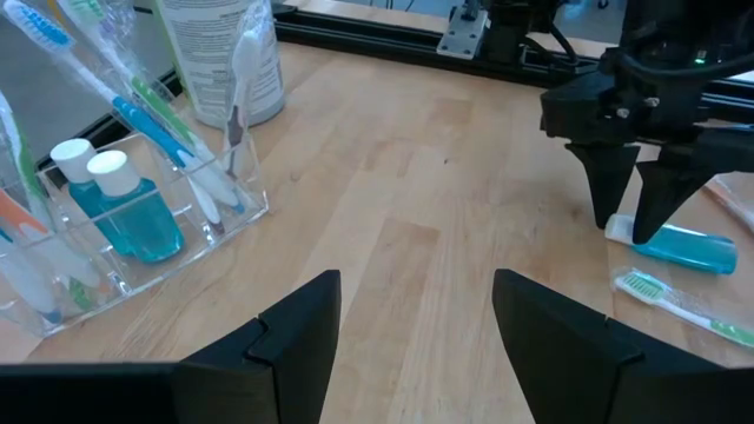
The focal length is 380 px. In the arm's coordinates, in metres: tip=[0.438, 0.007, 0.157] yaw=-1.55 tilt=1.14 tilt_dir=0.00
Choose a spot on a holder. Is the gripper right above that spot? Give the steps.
Holder: pixel (51, 299)
Where the gripper would land: below the picture
Offset right in the picture ~ -0.208 m
Offset up in the picture ~ 0.065 m
Picture right, in the arm's axes = (cos(yaw), sin(yaw)) = (cos(-1.55), sin(-1.55)) = (0.021, -1.000)
Picture up, in the arm's axes = (-sin(yaw), cos(yaw)) = (1.000, 0.021)
Move = offset right * picture right + offset up * picture up = -0.208 * (0.021, -1.000) + 0.065 * (1.000, 0.021) = (0.061, 0.209) m
Target = tip + move = (0.438, 0.007) + (0.061, 0.209) = (0.499, 0.216) m
Distance to move = sqrt(0.061**2 + 0.209**2) = 0.218 m
Lined up (within 0.02 m)? 0.218 >= 0.02, so no
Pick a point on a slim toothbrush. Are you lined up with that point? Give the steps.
Slim toothbrush: pixel (637, 283)
Where the gripper would land: below the picture
Offset right in the picture ~ 0.187 m
Offset up in the picture ~ 0.100 m
Picture right, in the arm's axes = (cos(yaw), sin(yaw)) = (cos(-1.55), sin(-1.55)) = (0.021, -1.000)
Picture up, in the arm's axes = (-sin(yaw), cos(yaw)) = (1.000, 0.021)
Move = offset right * picture right + offset up * picture up = 0.187 * (0.021, -1.000) + 0.100 * (1.000, 0.021) = (0.104, -0.185) m
Target = tip + move = (0.438, 0.007) + (0.104, -0.185) = (0.542, -0.178) m
Distance to move = sqrt(0.104**2 + (-0.185)**2) = 0.212 m
Lined up (within 0.02 m)? 0.212 >= 0.02, so no
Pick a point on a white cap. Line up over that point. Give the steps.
White cap: pixel (111, 169)
Where the gripper would land: below the picture
Offset right in the picture ~ -0.171 m
Offset up in the picture ~ 0.119 m
Picture right, in the arm's axes = (cos(yaw), sin(yaw)) = (cos(-1.55), sin(-1.55)) = (0.021, -1.000)
Picture up, in the arm's axes = (-sin(yaw), cos(yaw)) = (1.000, 0.021)
Move = offset right * picture right + offset up * picture up = -0.171 * (0.021, -1.000) + 0.119 * (1.000, 0.021) = (0.115, 0.173) m
Target = tip + move = (0.438, 0.007) + (0.115, 0.173) = (0.553, 0.180) m
Distance to move = sqrt(0.115**2 + 0.173**2) = 0.208 m
Lined up already (within 0.02 m)? 0.208 >= 0.02, so no
